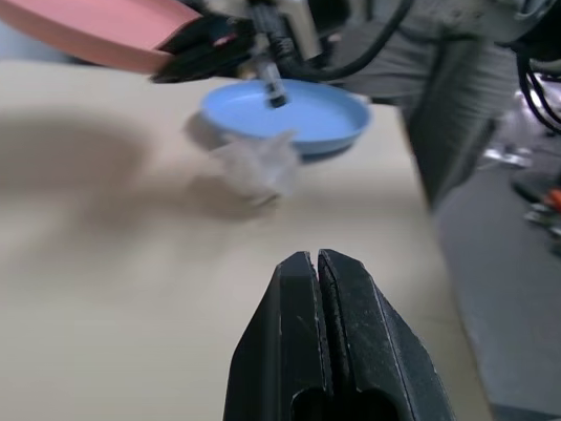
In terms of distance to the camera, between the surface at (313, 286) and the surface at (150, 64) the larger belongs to the surface at (150, 64).
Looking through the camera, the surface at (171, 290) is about 0.255 meters away.
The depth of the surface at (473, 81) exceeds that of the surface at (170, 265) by 0.577 meters.
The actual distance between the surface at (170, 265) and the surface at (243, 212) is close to 0.082 meters.
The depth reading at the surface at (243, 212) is 0.335 meters.
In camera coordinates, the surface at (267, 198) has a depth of 0.343 meters.
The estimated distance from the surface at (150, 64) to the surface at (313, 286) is 0.221 meters.
